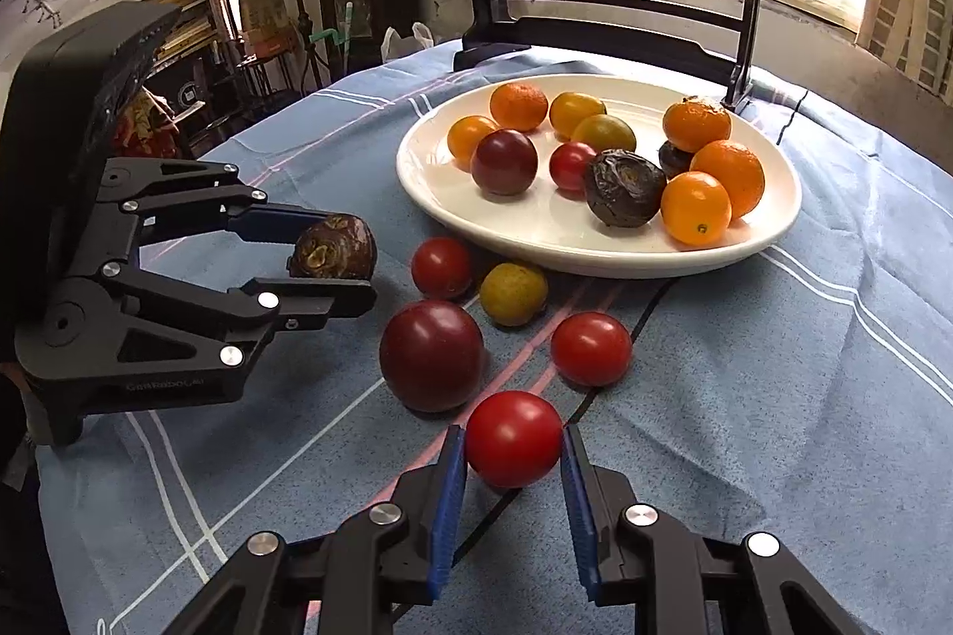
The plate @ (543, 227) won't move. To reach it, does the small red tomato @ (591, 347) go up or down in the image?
up

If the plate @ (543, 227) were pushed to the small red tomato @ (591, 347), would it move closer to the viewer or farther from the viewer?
closer

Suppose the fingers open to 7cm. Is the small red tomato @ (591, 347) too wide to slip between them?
no

